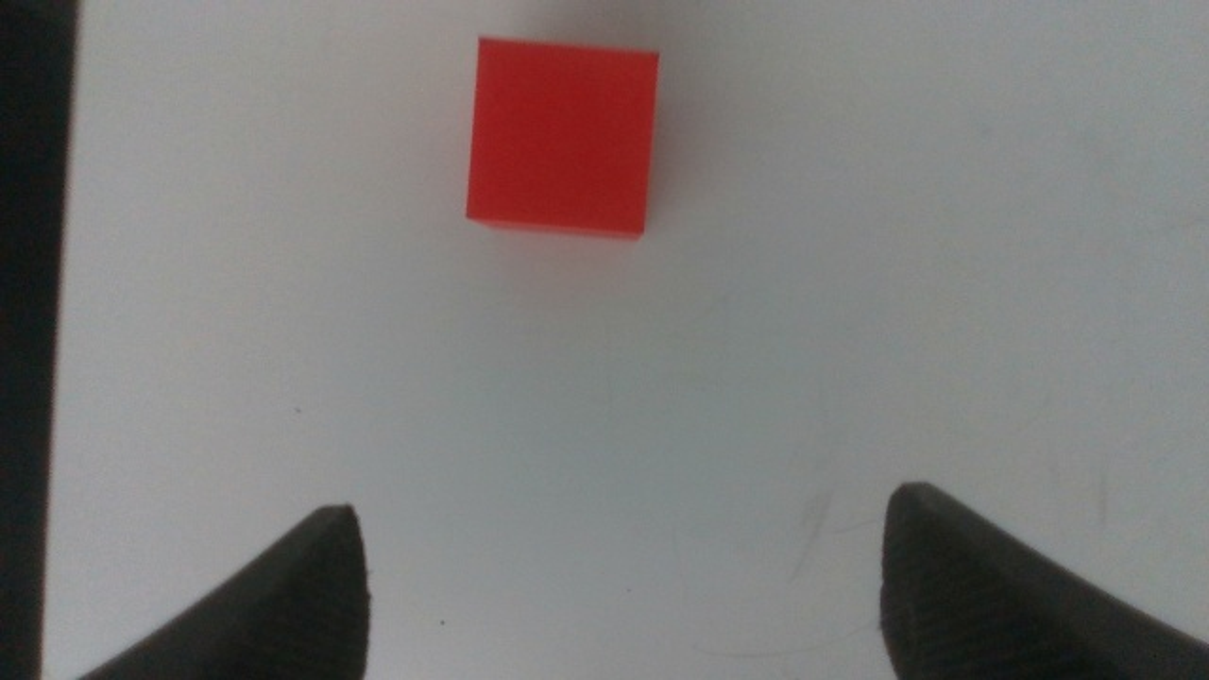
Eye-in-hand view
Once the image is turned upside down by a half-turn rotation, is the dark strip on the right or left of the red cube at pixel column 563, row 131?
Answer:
right
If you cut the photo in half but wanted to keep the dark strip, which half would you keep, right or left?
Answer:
left
